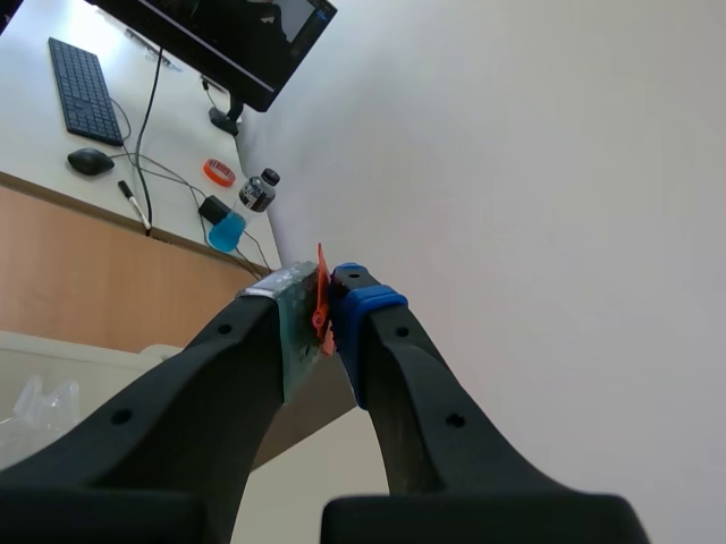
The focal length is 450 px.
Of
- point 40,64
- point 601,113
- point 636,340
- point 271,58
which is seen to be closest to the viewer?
point 636,340

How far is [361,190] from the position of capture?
3.413 feet

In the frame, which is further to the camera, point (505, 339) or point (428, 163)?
point (428, 163)

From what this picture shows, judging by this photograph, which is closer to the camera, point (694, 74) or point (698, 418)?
point (698, 418)

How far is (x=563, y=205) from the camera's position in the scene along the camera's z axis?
682 mm

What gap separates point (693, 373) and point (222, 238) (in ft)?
2.95

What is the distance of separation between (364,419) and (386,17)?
103.2 cm

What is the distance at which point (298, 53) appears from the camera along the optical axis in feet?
4.05

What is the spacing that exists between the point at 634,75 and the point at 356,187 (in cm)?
59.6

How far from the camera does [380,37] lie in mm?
1157

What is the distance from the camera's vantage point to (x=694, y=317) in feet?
1.74

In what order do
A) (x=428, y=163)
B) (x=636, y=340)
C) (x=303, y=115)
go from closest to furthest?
(x=636, y=340) → (x=428, y=163) → (x=303, y=115)

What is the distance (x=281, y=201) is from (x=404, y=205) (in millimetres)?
486

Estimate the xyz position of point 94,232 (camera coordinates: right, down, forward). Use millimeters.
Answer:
(-507, -68, 808)

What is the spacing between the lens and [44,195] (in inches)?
31.35

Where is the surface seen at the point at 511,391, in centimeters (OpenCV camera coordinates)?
(21.1, 18.3, 66.4)

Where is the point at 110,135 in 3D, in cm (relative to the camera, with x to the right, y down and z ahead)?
(-59.3, -30.7, 100.3)

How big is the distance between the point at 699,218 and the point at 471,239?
33.3 cm

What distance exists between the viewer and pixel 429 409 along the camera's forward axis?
6.8 centimetres

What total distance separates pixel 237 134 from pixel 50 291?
1.01 m

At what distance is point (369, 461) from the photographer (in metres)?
0.56

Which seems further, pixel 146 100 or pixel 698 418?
pixel 146 100

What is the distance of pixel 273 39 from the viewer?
1.19 m
